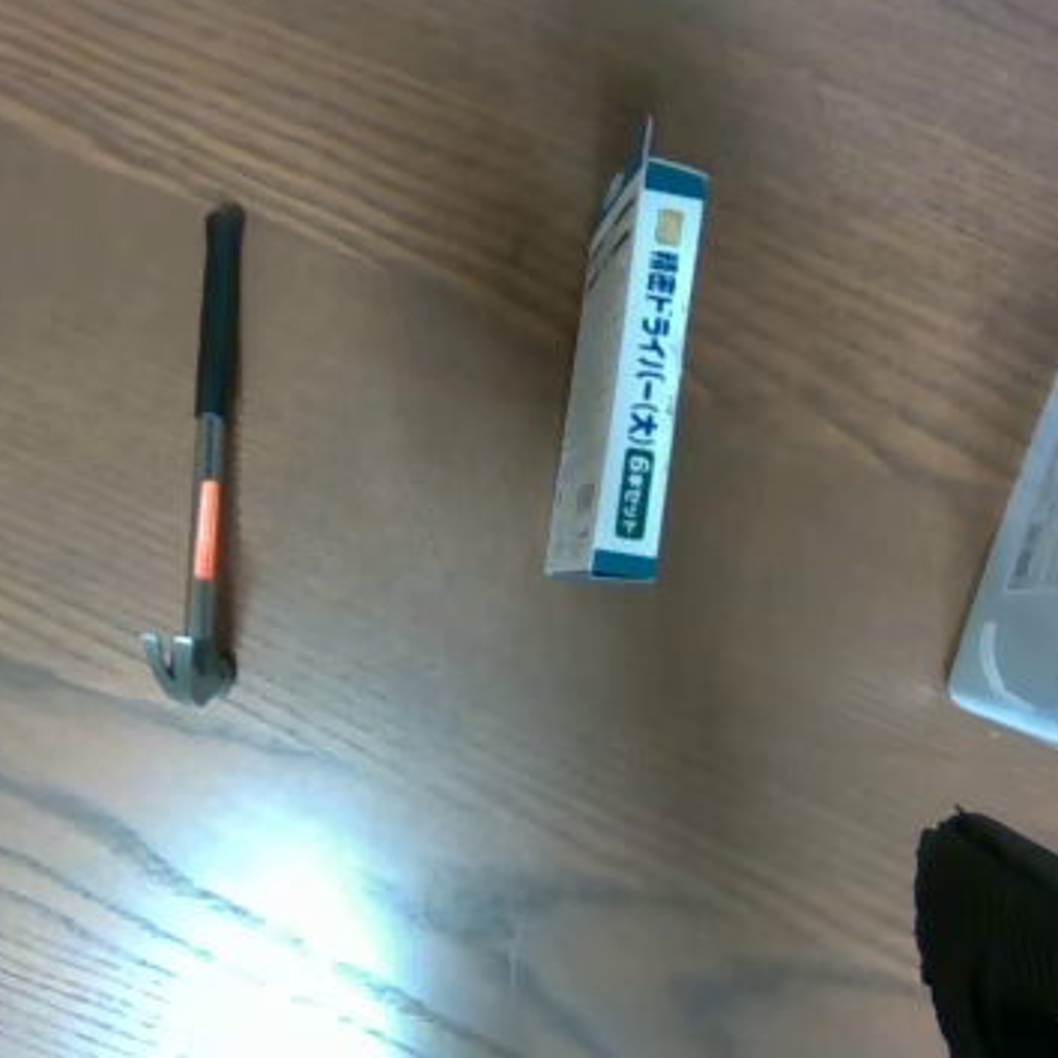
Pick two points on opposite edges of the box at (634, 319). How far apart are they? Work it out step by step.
Physical size ≈ 13.5 cm
Endpoints: (599, 579), (657, 158)
Size in pixels = √((657 − 599)² + (579 − 158)²) = 425 px
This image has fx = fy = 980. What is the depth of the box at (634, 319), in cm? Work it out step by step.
Depth = focal length × physical size ÷ size in pixels = 980 × 13.5 ÷ 425 = 31.1 cm
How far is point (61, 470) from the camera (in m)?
0.372
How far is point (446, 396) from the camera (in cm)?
37.9
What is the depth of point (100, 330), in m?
0.376
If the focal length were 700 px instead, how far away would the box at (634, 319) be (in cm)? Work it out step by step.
Depth = focal length × physical size ÷ size in pixels = 700 × 13.5 ÷ 425 = 22.2 cm
